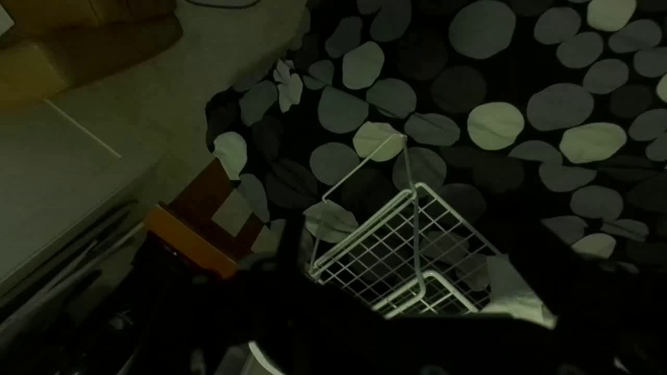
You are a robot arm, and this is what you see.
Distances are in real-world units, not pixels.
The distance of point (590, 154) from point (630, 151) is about 5.2 cm.
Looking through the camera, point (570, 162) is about 60.0 cm away.
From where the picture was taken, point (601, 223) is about 63.5 cm away.
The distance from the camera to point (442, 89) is 58.5 cm.
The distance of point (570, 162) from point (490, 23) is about 25.3 cm.
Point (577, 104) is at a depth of 55.8 cm.
